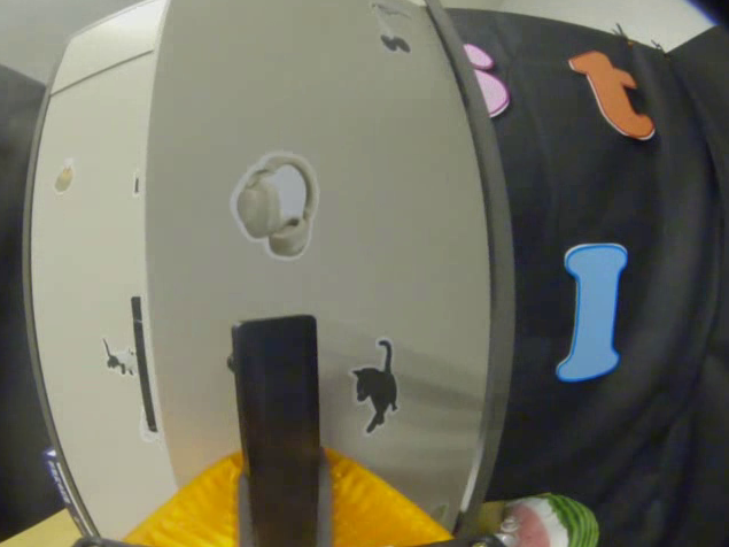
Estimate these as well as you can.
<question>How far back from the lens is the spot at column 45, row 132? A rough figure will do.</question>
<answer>12 in</answer>
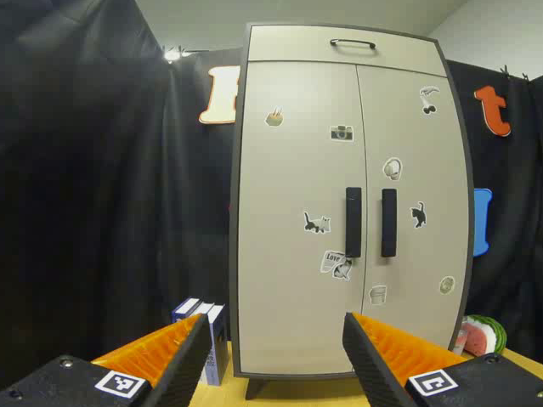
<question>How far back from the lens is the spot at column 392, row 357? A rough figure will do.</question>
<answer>4 in</answer>
